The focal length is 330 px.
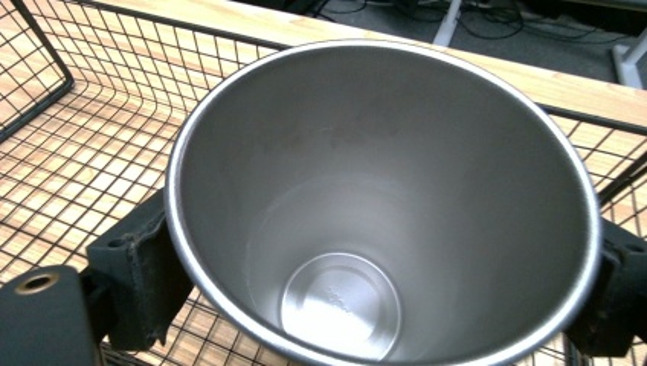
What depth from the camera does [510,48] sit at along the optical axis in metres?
1.422

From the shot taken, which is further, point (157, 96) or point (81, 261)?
point (157, 96)

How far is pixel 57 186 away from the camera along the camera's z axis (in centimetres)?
20.2

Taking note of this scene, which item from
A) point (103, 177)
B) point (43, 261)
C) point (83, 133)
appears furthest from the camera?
point (83, 133)

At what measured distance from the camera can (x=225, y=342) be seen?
0.152m

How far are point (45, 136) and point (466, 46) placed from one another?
1.550 metres

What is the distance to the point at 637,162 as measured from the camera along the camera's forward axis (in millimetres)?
145

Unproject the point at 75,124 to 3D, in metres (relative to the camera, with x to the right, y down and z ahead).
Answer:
(-0.174, -0.042, 0.231)

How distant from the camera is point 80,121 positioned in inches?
9.30

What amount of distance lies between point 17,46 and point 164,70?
0.140 meters

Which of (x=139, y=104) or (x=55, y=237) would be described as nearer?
(x=55, y=237)

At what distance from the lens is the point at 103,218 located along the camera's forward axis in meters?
0.189

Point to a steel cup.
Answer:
[382, 206]

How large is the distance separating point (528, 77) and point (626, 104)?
0.073 m

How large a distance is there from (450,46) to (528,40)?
1.216 feet

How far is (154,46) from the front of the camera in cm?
29.8

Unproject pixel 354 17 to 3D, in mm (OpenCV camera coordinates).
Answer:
(158, -807, 1597)

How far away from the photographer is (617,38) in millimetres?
1483
